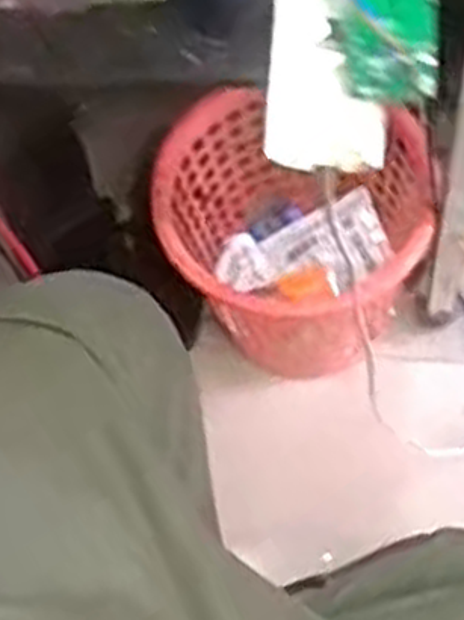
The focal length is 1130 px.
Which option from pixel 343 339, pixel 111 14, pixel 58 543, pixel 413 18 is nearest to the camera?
pixel 413 18

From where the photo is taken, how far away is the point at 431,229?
40.89 inches

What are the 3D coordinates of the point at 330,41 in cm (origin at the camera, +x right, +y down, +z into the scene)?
(4.2, -11.5, 48.4)

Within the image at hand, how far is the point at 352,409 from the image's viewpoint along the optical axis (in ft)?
3.914

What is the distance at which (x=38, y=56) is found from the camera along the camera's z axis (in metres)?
0.648

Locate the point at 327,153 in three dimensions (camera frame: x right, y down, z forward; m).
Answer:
(0.041, -0.067, 0.479)

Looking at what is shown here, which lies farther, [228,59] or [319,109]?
[228,59]

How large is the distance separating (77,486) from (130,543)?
0.132ft

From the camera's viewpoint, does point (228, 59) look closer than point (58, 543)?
No

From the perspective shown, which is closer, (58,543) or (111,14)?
(58,543)

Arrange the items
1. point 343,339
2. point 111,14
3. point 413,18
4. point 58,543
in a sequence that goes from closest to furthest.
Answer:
point 413,18 < point 58,543 < point 111,14 < point 343,339

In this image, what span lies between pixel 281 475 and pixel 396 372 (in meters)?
0.176

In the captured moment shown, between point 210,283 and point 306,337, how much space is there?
0.538 feet

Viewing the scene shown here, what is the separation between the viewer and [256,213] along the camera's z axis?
1.292m

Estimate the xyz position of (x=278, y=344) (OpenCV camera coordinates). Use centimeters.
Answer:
(5.0, 3.6, 118.9)

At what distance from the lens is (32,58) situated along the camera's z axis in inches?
25.48

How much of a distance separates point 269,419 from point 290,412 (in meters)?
0.024

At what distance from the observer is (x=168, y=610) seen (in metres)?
0.558

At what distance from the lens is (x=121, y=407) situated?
61.5cm

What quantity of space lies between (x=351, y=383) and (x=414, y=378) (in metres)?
0.085

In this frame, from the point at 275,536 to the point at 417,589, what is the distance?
57.4 centimetres

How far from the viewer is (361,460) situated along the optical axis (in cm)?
117.0

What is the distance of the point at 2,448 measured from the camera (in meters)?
0.591
